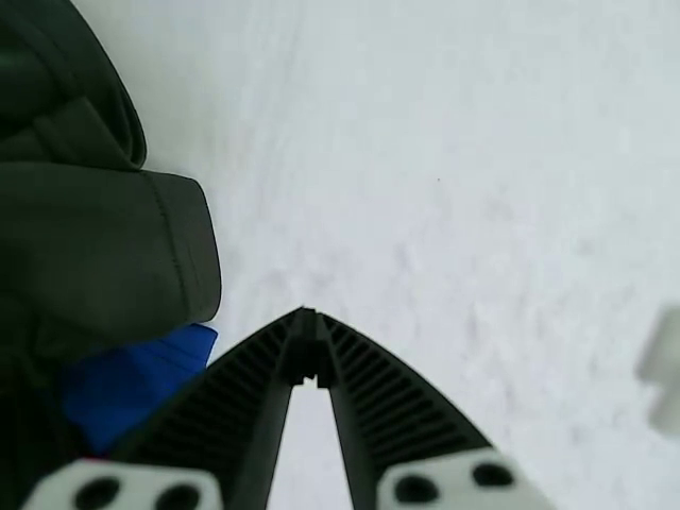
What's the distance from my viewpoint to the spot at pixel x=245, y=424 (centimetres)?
8.9 centimetres.
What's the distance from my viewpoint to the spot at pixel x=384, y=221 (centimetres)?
19.5 centimetres.
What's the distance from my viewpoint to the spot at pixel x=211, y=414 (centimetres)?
9.0 centimetres.
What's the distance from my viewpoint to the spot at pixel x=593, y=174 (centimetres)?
19.3 centimetres.
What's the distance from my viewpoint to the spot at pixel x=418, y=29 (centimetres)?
18.3 centimetres.
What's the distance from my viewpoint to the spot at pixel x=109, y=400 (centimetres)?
18.7 centimetres.
